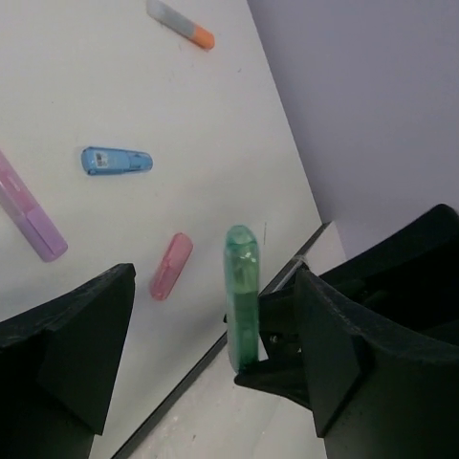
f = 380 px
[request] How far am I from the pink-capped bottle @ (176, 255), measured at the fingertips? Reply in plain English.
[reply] Roughly 0.280 m.
